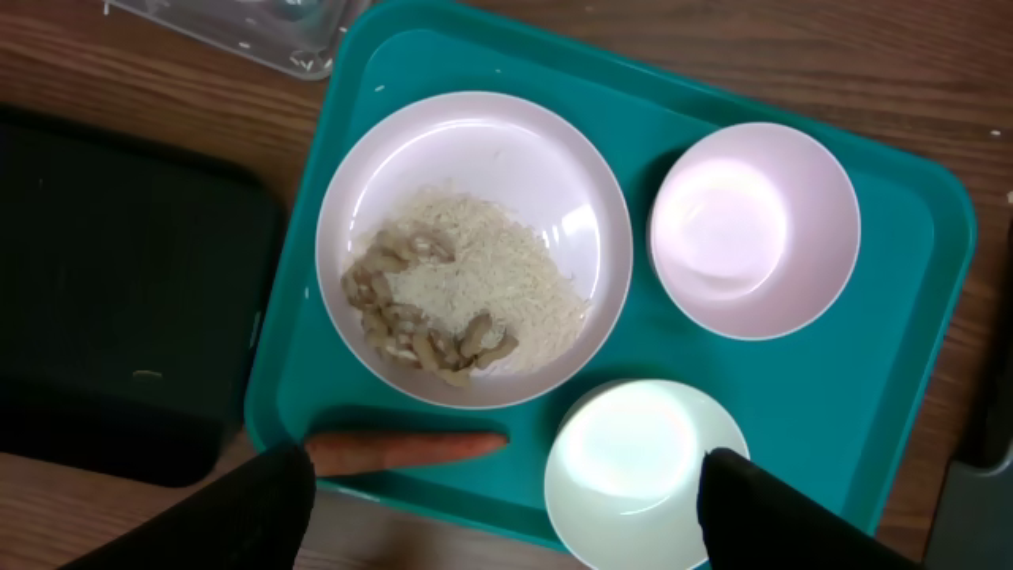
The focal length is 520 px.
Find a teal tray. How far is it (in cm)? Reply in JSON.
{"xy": [817, 388], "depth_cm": 33.9}
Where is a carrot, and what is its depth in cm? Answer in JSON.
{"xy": [353, 452], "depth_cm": 30.1}
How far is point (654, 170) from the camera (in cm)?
32.2
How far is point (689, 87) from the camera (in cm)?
30.8
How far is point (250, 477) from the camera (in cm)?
7.6
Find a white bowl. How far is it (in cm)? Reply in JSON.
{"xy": [483, 141], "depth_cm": 31.0}
